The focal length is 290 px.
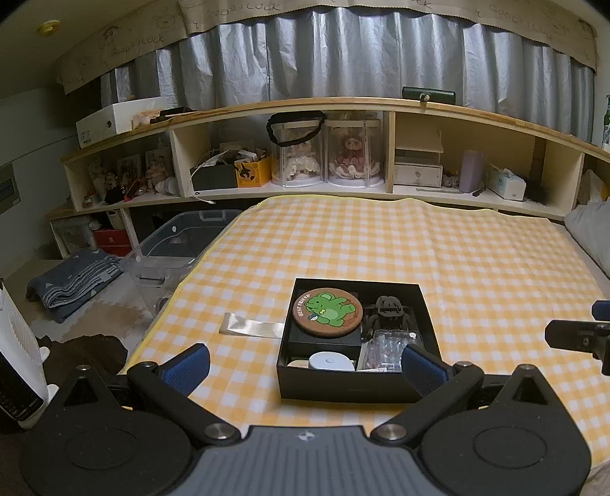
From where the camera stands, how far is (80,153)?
0.922 metres

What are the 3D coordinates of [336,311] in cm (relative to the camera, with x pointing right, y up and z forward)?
(4.4, -8.7, 39.5)

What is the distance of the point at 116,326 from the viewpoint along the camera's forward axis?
0.755 m

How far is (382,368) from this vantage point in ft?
1.131

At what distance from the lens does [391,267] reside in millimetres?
572

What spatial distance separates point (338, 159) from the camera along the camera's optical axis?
921 mm

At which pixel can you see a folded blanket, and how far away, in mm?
(76,279), 886 mm

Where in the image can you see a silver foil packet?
(250, 326)

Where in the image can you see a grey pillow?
(595,232)

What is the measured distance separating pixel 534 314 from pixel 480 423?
0.557 meters

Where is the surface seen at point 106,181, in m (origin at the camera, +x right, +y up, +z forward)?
(-0.928, 0.339, 1.112)

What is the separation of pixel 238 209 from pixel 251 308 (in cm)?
56.0

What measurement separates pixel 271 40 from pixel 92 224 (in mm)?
1150

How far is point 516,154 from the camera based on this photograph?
0.879 meters

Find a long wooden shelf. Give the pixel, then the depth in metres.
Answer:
[291, 189], 0.921 metres

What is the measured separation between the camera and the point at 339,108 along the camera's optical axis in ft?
2.423

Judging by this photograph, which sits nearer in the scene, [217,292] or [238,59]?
[217,292]

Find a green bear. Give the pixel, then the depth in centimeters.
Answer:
[328, 312], 39.3 centimeters

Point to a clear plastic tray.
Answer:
(386, 351)

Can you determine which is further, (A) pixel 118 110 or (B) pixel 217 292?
(A) pixel 118 110

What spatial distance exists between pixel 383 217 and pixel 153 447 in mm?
750

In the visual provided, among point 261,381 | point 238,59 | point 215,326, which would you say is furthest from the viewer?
point 238,59

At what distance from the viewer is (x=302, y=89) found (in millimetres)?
1017
